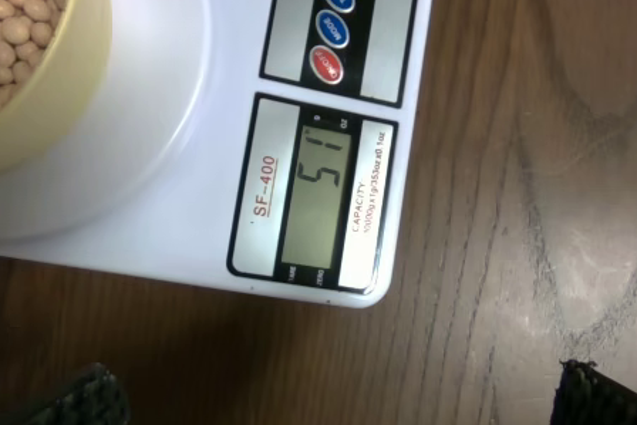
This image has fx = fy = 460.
(1) Which has the larger depth value, the bowl seen at (44, 110) or the scale seen at (221, 179)?
Solution: the scale
(2) what is distance of the display seen at (319, 182) to the camera
Report lengths in cm.
Solution: 17.5 cm
(3) How wide is the display seen at (319, 182) where the fingers would close on it, in cm?
Solution: 1.9 cm
